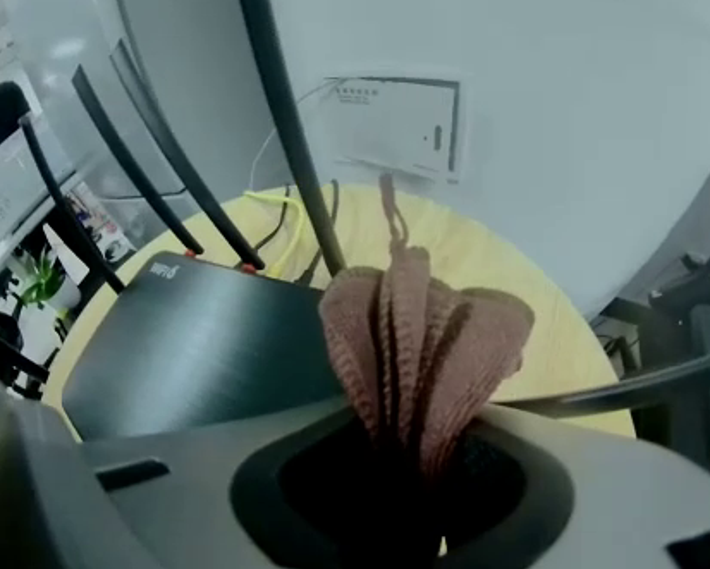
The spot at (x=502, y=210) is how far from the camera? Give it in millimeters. 487
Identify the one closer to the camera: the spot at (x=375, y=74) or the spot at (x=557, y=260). spot at (x=375, y=74)
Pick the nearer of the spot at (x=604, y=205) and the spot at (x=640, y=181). spot at (x=640, y=181)
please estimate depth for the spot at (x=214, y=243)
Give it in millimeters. 310
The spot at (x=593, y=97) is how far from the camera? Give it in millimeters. 231
